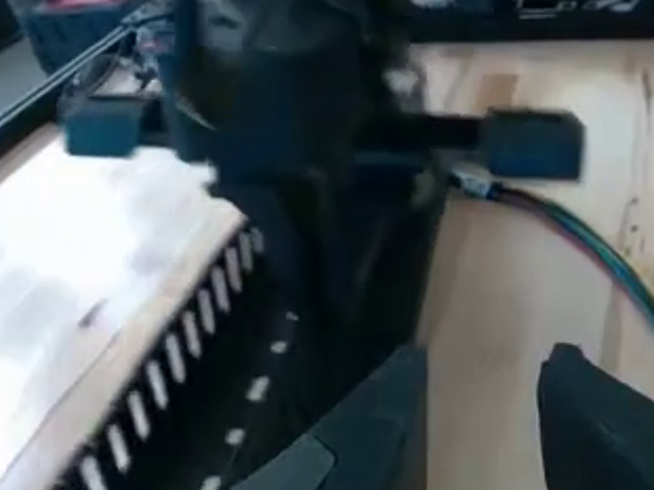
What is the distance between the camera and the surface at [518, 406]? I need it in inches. 11.6
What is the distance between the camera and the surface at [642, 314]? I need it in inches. 12.5
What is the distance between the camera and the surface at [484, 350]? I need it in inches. 12.7
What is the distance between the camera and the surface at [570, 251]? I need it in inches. 14.3
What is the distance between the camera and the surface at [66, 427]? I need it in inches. 13.8
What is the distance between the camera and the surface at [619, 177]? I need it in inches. 16.0
